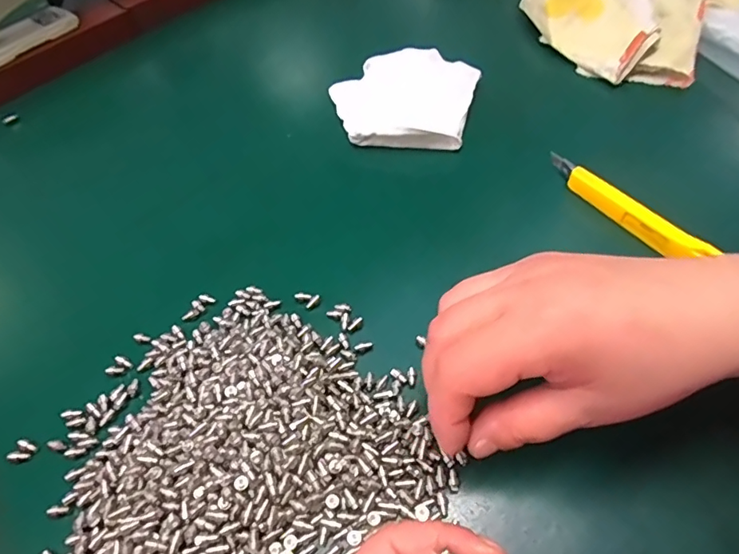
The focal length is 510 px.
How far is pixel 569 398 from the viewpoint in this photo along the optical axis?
0.654ft

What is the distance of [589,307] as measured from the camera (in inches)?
7.19

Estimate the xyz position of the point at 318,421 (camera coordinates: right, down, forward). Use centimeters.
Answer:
(-2.6, 7.2, 25.5)

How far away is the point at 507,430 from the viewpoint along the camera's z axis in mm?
212

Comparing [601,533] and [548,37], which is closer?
[601,533]

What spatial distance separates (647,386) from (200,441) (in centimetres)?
19.9

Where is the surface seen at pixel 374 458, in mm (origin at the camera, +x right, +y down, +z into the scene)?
(2, 87, 245)

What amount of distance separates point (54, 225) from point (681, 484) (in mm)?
496

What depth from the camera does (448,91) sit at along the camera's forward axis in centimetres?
39.6

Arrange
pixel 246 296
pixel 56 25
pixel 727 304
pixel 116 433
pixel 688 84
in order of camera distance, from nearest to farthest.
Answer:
pixel 727 304
pixel 116 433
pixel 246 296
pixel 688 84
pixel 56 25

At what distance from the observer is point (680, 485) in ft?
0.783

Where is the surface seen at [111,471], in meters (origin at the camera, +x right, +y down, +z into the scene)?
(-0.127, 0.095, 0.251)

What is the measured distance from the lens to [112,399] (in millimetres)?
277

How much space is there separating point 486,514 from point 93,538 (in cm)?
18.1

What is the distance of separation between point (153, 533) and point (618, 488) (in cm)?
21.5

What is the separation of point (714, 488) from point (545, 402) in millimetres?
106

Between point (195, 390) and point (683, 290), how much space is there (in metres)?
0.233

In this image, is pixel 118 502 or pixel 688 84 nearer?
pixel 118 502

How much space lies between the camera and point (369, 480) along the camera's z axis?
24.0 centimetres

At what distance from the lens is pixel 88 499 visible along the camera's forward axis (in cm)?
24.5

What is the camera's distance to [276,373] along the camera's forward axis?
26.9 centimetres

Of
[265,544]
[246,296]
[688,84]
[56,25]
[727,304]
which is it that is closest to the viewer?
[727,304]

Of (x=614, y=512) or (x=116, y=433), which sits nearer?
(x=614, y=512)
